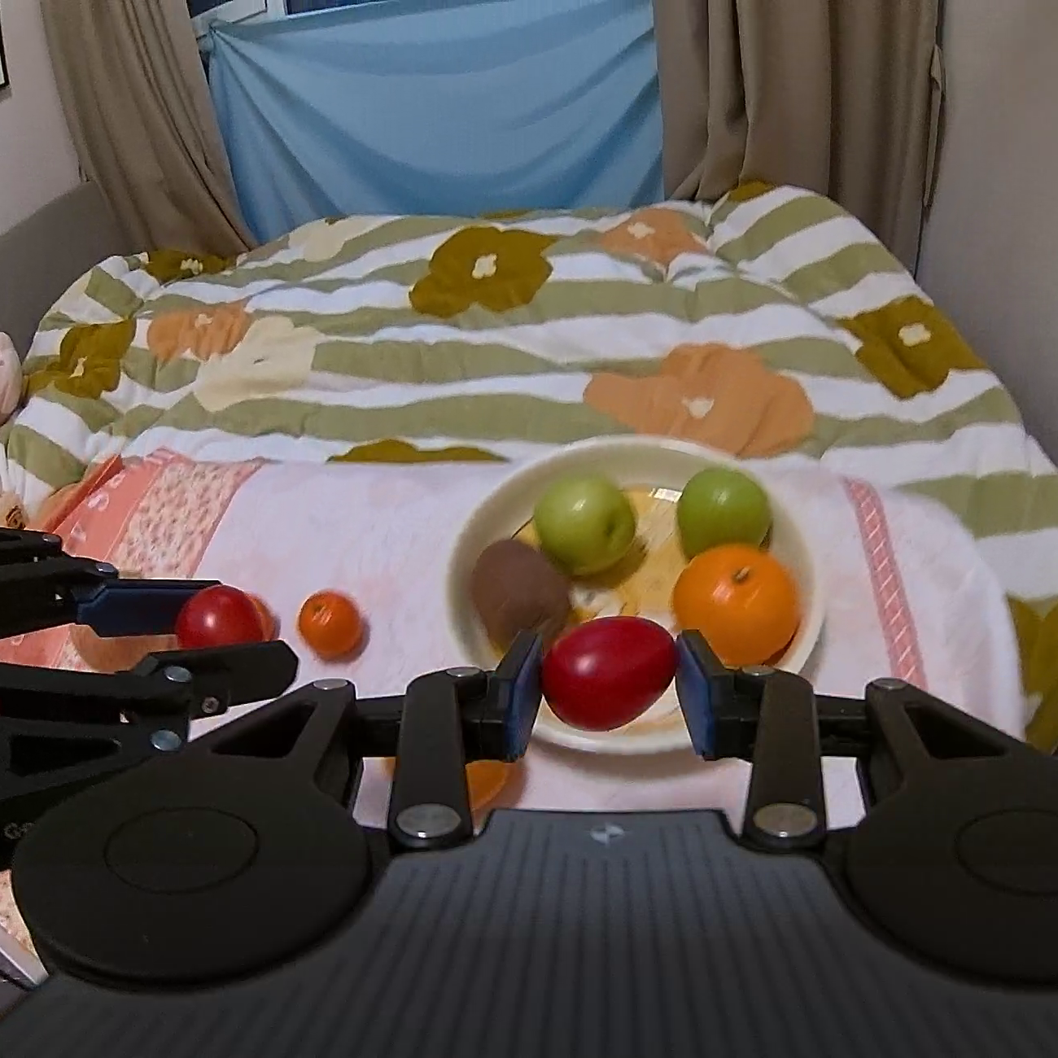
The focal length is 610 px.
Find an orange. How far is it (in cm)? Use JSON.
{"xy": [738, 596], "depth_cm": 26.5}
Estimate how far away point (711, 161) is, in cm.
107.0
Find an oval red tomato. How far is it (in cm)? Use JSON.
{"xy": [606, 670], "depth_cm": 12.6}
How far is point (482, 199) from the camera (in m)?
1.362
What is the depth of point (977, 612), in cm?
28.5
